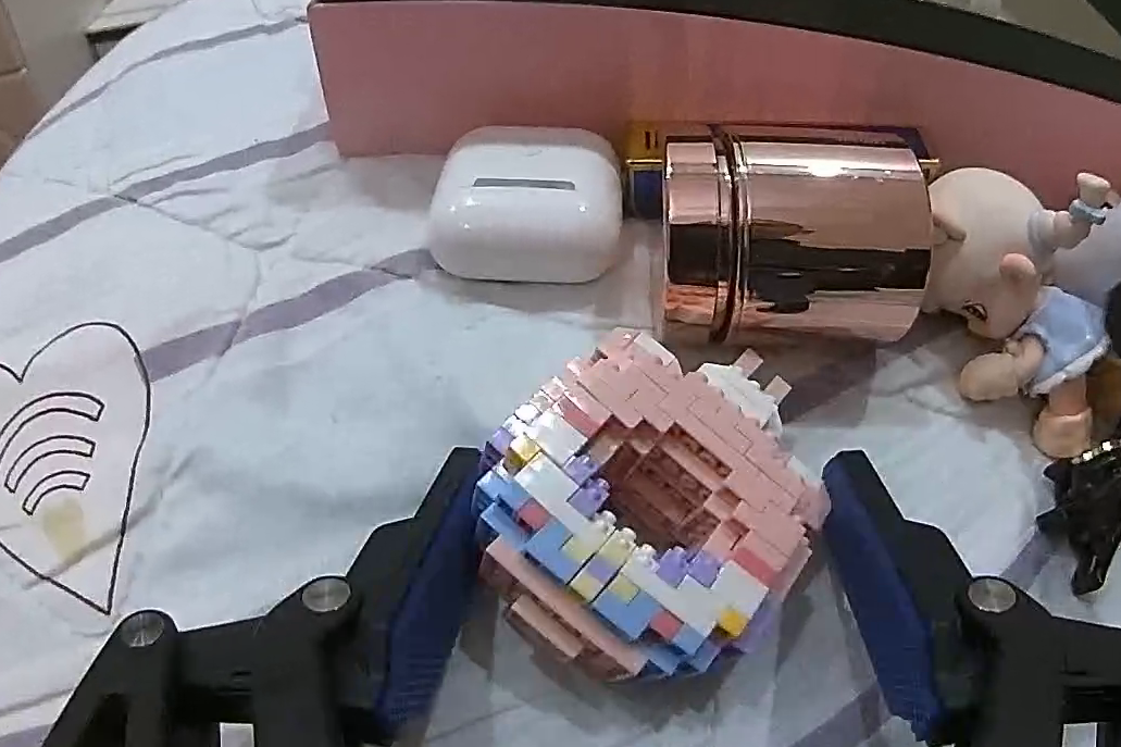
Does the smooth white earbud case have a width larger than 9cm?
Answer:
nope
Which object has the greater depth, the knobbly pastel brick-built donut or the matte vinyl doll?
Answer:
the matte vinyl doll
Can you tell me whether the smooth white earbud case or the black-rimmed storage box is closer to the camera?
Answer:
the smooth white earbud case
